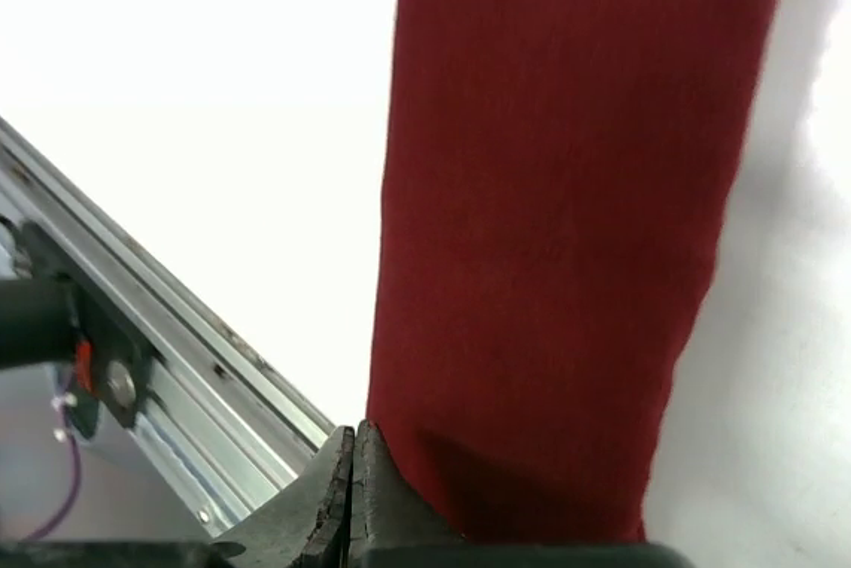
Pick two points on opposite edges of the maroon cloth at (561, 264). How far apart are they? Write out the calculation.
Real size: about 8.9 cm
Opposite edges: (382, 250), (711, 277)
Size in pixels = sqrt((711 - 382)^2 + (277 - 250)^2) = 330 px
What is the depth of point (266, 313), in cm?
28.1
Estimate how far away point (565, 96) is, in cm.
13.9
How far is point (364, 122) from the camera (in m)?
0.221
